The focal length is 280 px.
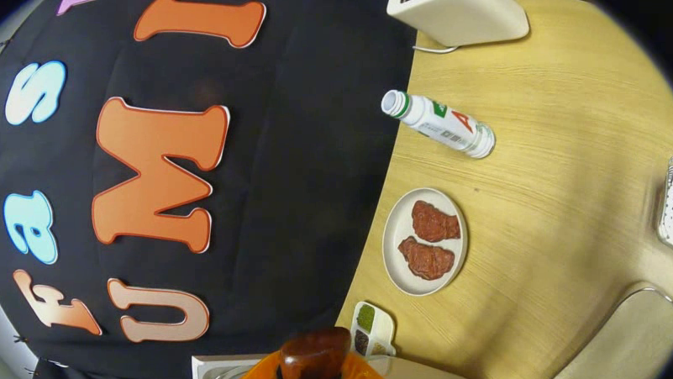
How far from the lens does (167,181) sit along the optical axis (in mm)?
489

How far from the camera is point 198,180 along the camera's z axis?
20.25 inches

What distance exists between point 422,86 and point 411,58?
0.162 m

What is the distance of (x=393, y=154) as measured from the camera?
0.587m

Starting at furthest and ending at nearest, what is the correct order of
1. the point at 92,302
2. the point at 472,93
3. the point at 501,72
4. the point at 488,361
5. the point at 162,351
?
the point at 162,351, the point at 92,302, the point at 472,93, the point at 501,72, the point at 488,361

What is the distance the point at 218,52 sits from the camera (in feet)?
1.476

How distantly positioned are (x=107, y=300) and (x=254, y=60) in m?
0.803

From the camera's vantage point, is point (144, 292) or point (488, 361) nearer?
point (488, 361)

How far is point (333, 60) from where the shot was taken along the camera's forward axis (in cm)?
54.0

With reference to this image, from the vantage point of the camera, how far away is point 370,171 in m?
0.658

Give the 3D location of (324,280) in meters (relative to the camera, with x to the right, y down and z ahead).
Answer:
(-0.030, 0.291, 0.724)

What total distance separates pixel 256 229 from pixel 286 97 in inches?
13.73

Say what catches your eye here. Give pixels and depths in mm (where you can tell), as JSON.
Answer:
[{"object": "small seasoning dish", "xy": [371, 328], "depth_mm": 529}, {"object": "wooden spoon", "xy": [315, 356], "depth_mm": 82}, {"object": "pale tray", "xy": [605, 373]}, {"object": "toaster", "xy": [458, 7]}, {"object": "table", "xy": [563, 138]}, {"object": "plate", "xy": [396, 243], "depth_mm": 516}]

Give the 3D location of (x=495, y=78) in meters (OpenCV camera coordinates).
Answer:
(0.254, -0.209, 0.338)

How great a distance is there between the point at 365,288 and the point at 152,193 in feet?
1.826

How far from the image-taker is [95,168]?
1.363 feet

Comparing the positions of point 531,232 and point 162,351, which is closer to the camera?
point 531,232

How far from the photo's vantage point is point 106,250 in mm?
469
